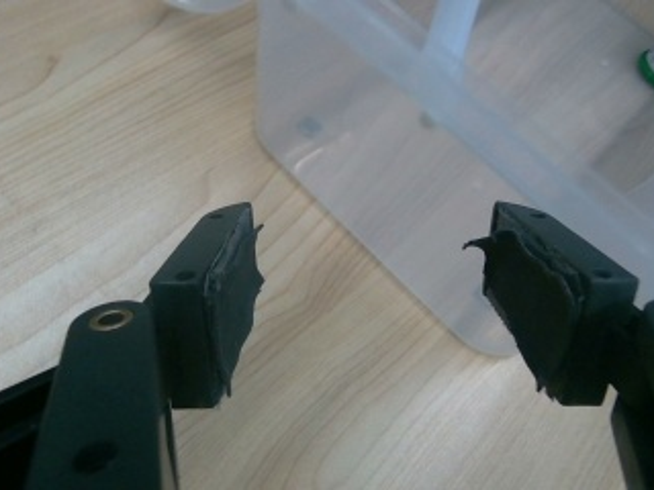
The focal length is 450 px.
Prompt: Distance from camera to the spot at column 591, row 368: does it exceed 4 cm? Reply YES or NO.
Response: YES.

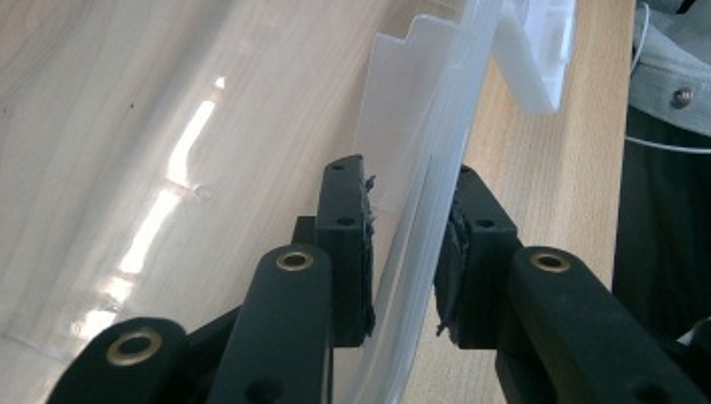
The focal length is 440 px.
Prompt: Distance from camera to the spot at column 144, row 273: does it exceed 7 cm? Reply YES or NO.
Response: YES.

